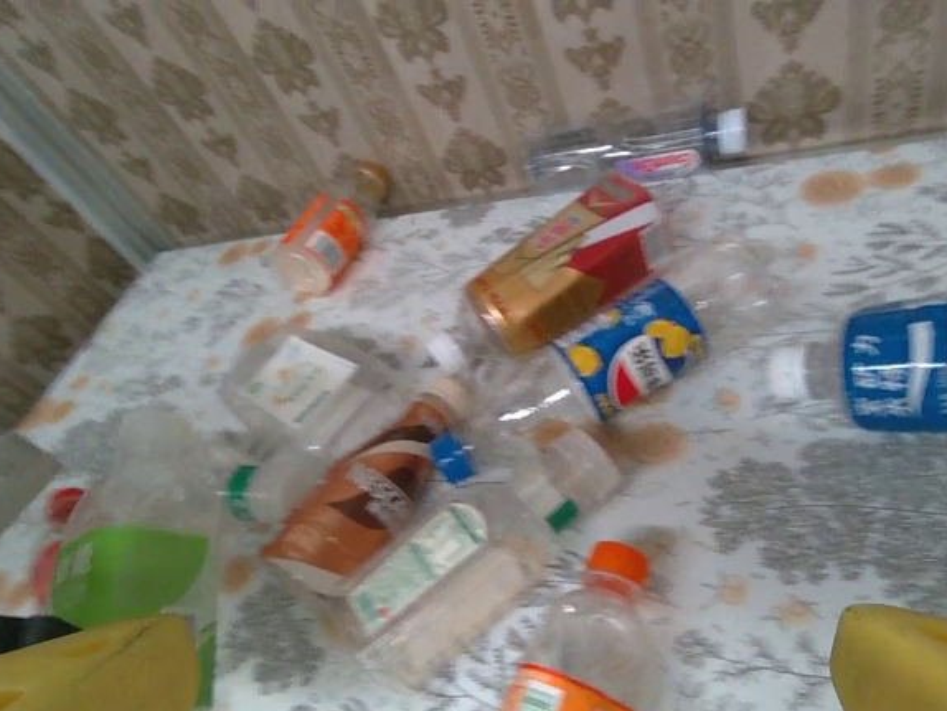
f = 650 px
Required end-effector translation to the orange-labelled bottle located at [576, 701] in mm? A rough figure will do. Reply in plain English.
Move the gripper 28mm to the right, 148mm down and 111mm forward.

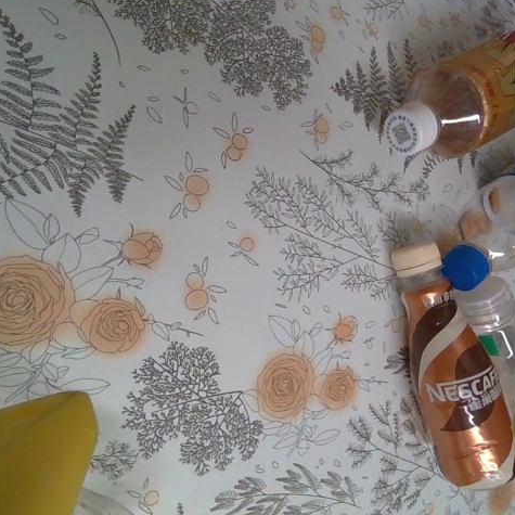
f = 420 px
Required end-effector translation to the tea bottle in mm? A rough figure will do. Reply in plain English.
Move the gripper 115mm to the right, 46mm up and 212mm forward.

